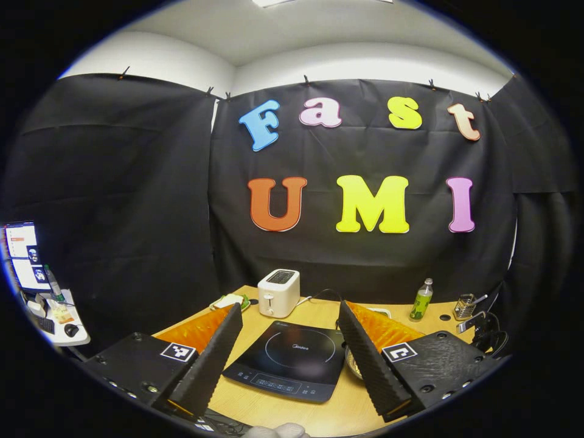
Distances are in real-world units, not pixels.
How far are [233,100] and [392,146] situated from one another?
1.120m

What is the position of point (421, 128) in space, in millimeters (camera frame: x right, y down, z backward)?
(684, -550, -755)

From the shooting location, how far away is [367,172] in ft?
2.851

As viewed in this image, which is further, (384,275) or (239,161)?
(239,161)

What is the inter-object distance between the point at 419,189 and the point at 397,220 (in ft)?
0.689

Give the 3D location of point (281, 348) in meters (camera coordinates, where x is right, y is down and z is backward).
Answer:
(-0.033, 0.426, -0.444)

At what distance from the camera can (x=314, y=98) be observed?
3.050 feet

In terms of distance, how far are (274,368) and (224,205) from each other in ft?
3.204

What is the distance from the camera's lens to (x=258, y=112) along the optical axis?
1049 millimetres

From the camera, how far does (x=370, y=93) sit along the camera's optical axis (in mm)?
823

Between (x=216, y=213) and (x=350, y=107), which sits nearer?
(x=350, y=107)

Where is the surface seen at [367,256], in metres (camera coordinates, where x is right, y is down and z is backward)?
(0.365, 0.204, -0.872)

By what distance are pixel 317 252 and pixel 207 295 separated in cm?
75.3

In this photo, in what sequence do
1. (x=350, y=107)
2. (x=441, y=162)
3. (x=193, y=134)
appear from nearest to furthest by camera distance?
(x=441, y=162), (x=350, y=107), (x=193, y=134)

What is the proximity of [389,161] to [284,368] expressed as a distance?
1.024 metres

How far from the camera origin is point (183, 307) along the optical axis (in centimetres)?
90.1

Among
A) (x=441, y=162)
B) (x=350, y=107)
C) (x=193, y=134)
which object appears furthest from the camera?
(x=193, y=134)

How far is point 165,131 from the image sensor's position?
2.727 feet

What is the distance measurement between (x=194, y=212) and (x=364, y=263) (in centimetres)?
97.2

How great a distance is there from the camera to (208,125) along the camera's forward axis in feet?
3.540

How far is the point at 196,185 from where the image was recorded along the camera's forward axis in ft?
3.405

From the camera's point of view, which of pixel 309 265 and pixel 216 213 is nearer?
pixel 309 265

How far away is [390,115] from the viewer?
0.808 metres
